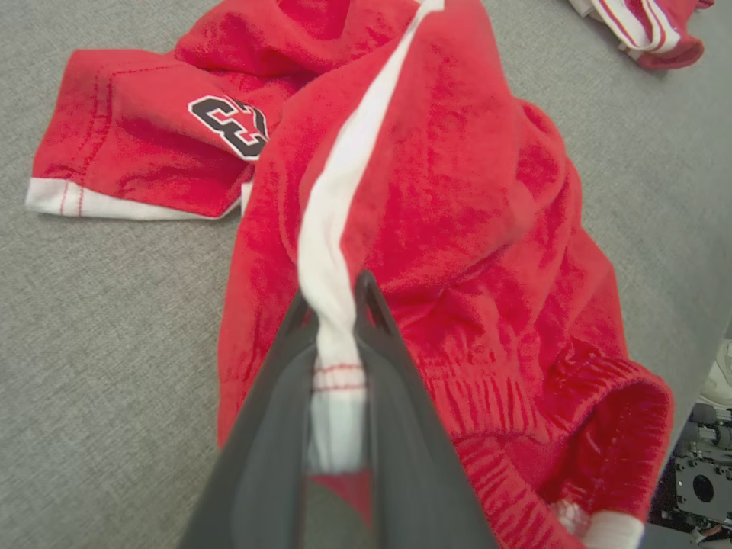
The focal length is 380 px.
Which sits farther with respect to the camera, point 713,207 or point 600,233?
point 713,207

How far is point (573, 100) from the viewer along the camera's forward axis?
233 mm

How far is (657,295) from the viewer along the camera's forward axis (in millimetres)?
203

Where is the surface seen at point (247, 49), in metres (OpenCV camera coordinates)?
(-0.053, -0.101, 0.160)

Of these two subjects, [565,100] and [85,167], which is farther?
[565,100]

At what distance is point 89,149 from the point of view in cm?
12.7

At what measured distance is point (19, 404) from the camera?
104 millimetres

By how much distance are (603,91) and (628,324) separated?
154 millimetres

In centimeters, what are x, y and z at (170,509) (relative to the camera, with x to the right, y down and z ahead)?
(-5.9, 7.1, 10.7)

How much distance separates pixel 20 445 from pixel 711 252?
336mm

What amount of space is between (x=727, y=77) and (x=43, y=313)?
484 mm

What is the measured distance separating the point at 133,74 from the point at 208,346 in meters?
0.105

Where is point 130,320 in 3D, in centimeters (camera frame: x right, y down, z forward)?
(-8.1, 1.6, 12.1)

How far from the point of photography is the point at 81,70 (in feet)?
0.403

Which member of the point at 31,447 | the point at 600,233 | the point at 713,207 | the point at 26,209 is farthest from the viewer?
the point at 713,207

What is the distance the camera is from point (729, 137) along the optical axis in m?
0.280

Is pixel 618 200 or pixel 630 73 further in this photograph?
pixel 630 73

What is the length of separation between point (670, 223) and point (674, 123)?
0.087 m

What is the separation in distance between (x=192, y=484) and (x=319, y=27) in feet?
0.632

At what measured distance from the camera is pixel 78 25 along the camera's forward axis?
164mm

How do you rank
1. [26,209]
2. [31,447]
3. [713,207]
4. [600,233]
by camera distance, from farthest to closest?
1. [713,207]
2. [600,233]
3. [26,209]
4. [31,447]

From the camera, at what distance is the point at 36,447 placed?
0.333ft

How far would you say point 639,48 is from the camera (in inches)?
10.03
